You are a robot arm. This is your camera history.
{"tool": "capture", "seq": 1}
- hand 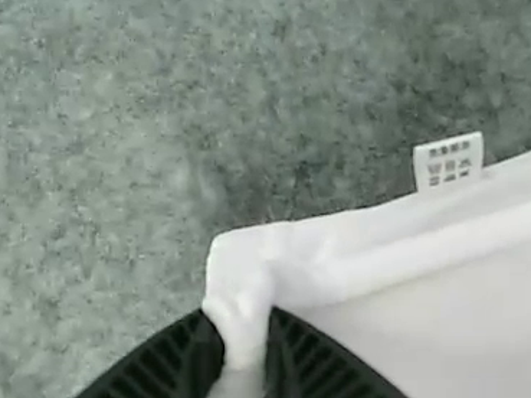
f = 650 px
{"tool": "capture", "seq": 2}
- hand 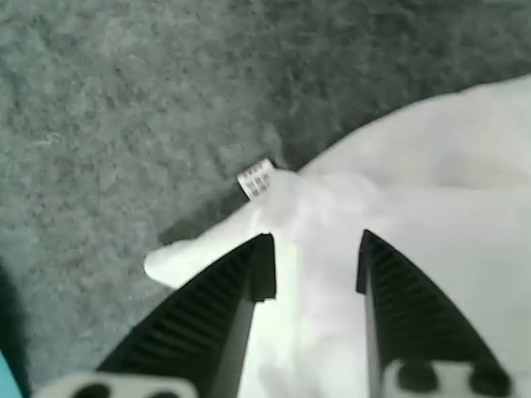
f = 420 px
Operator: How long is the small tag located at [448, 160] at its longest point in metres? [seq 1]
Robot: 0.015 m
